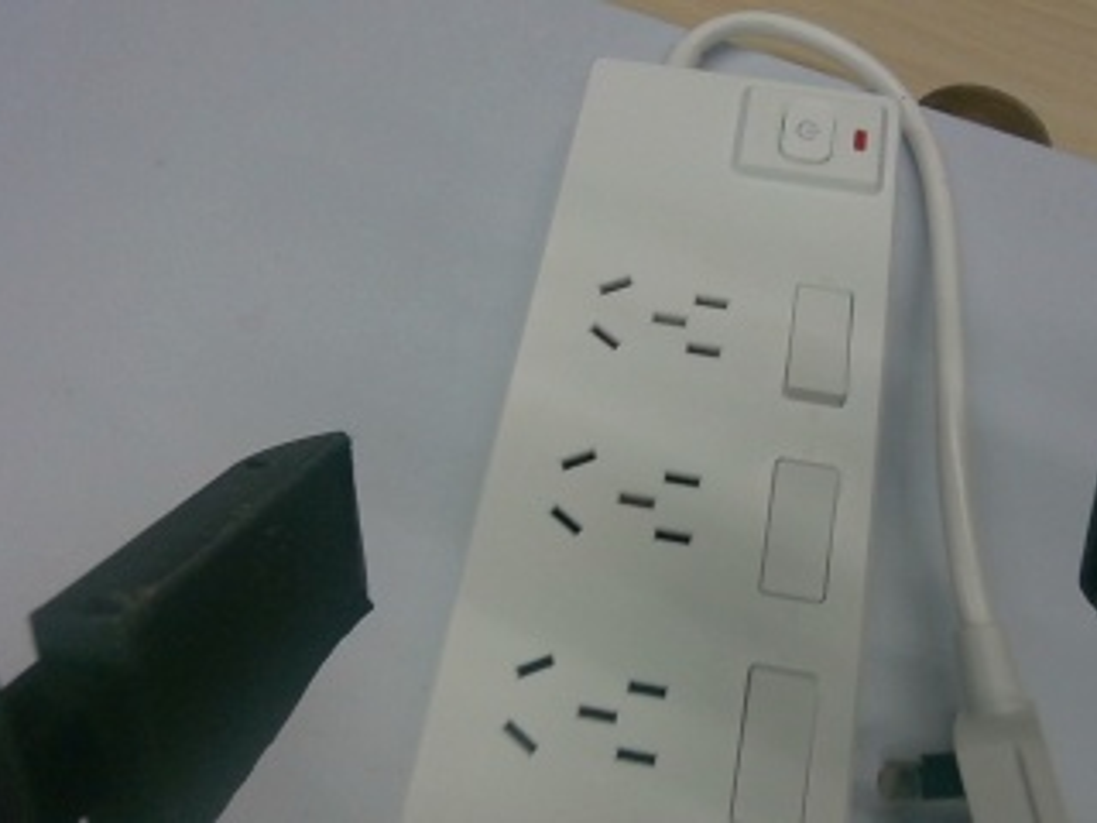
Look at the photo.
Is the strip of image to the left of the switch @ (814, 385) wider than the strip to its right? yes
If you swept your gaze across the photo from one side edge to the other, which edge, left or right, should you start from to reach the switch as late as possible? left
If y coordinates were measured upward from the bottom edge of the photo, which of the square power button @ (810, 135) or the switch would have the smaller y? the switch
